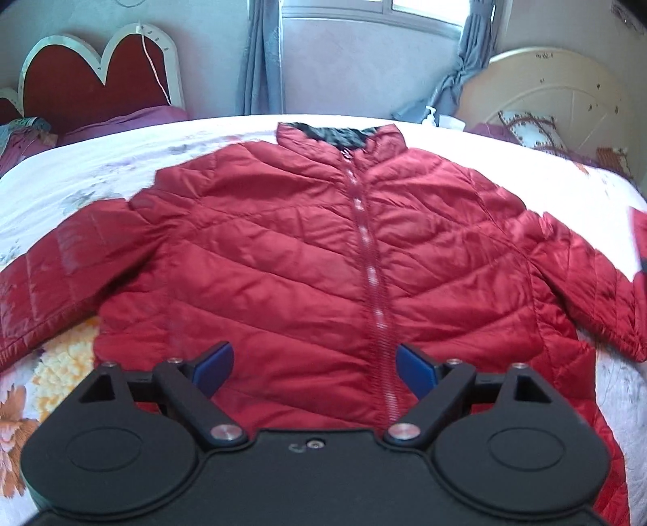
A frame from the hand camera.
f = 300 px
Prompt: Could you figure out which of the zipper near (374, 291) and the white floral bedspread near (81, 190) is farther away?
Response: white floral bedspread

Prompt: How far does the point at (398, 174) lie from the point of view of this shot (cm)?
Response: 33.5

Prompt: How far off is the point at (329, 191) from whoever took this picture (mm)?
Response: 315

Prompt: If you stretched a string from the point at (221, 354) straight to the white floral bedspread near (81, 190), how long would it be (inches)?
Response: 15.6

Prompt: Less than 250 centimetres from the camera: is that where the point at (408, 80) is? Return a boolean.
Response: true

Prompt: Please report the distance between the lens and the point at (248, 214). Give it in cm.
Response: 28.4

